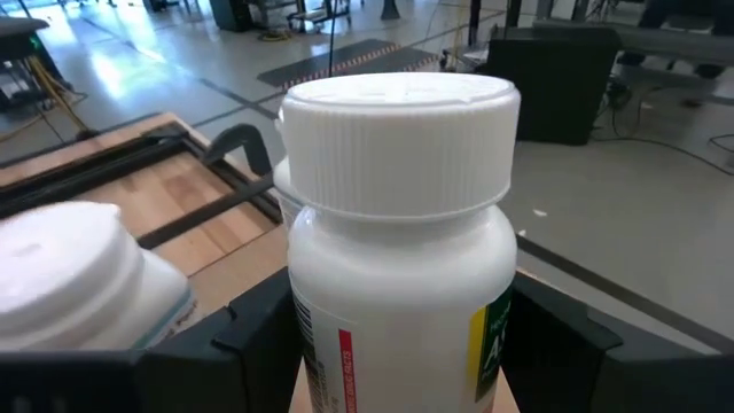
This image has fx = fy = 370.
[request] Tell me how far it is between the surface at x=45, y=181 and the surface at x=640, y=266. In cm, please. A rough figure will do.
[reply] about 180 cm
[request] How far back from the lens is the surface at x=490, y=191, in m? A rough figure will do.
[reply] about 0.07 m
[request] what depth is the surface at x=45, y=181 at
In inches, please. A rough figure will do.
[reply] about 21 in
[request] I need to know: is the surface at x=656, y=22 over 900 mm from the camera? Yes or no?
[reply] yes
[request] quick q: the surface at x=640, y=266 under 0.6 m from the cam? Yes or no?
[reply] no
